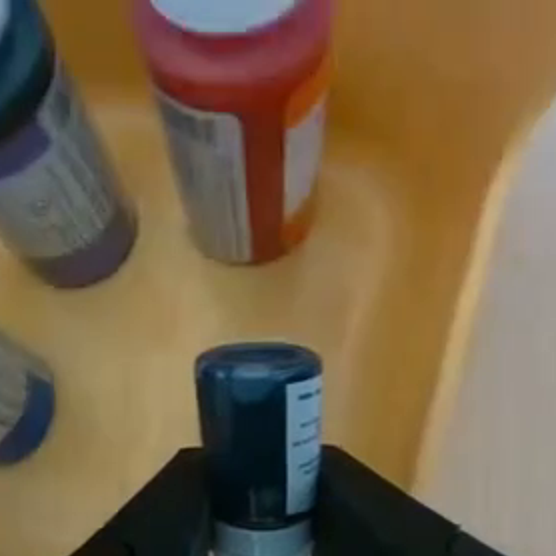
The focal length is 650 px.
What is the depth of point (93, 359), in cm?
17.4
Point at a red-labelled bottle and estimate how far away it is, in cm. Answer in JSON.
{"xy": [237, 51], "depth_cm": 9.9}
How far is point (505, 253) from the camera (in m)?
0.168
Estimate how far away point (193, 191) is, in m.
0.144
